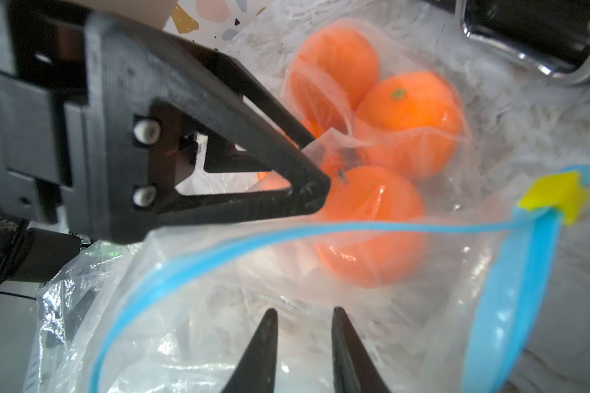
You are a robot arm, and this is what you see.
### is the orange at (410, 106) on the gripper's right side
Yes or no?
yes

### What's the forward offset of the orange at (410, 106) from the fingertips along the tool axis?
10.3 cm

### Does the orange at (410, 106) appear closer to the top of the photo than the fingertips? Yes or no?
yes

